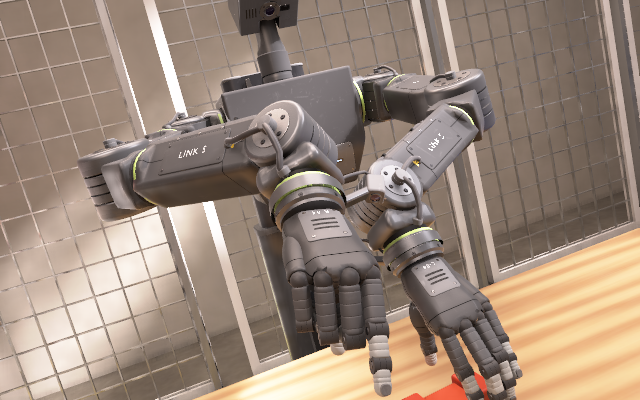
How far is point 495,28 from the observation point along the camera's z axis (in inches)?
129.07

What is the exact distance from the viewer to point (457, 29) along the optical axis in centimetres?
319.5

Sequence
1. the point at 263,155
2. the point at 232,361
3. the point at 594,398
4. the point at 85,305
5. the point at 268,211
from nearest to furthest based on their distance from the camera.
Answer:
1. the point at 263,155
2. the point at 594,398
3. the point at 268,211
4. the point at 232,361
5. the point at 85,305

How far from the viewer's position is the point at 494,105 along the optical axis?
3.325m

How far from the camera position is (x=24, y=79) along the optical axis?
8.179 ft

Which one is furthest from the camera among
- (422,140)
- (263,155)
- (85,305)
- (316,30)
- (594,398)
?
(316,30)

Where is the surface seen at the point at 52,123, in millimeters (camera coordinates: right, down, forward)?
(-1462, -418, 2547)

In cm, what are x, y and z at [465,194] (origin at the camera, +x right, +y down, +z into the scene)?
(77.6, -2.9, 248.6)

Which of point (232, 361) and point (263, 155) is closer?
point (263, 155)

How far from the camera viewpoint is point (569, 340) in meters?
0.583

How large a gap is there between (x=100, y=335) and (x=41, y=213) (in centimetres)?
76.9

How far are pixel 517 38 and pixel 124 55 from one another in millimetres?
2635

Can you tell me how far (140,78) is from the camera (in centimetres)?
265.4

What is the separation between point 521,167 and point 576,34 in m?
1.085

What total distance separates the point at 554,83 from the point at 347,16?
5.464 feet

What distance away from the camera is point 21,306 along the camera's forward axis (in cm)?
257.4

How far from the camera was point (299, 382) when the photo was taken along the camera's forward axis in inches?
25.42

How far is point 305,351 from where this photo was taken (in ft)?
3.798

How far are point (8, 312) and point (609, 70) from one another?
369.2 cm

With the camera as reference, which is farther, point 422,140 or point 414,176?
point 422,140

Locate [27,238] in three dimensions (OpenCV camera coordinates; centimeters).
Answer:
(-160.4, 21.1, 255.6)

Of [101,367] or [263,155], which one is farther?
[101,367]

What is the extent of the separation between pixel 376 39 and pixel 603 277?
258.9 cm
